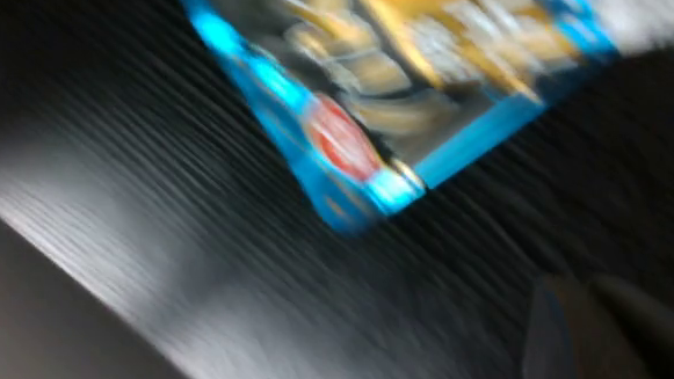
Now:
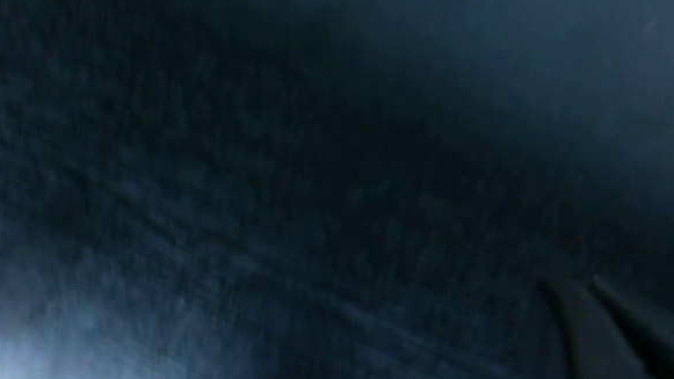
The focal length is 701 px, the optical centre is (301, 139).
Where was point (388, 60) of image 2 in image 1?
out of view
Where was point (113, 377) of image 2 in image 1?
out of view
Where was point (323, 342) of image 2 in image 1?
out of view
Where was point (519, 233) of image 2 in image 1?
out of view
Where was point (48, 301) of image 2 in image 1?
[377, 320]
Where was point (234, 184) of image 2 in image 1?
[668, 215]
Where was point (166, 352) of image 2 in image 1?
out of view
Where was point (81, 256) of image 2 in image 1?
[429, 271]
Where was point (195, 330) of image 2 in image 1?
out of view
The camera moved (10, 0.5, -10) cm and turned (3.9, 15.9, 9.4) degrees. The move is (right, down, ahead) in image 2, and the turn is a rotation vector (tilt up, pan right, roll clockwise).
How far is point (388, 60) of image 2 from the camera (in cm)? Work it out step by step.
Same point in image 1: out of view, so can't triangulate
Depth ≈ 40.1 cm
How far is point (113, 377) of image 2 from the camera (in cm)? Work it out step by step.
Same point in image 1: out of view, so can't triangulate
Depth ≈ 37.5 cm
